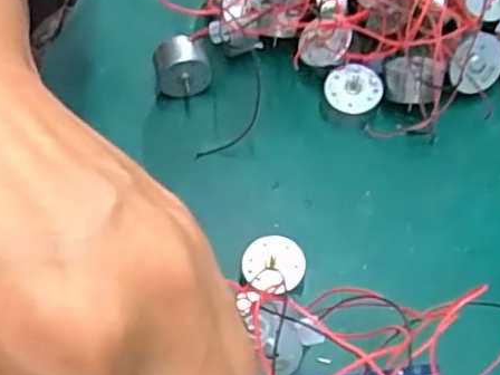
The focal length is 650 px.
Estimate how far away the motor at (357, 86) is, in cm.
26.9
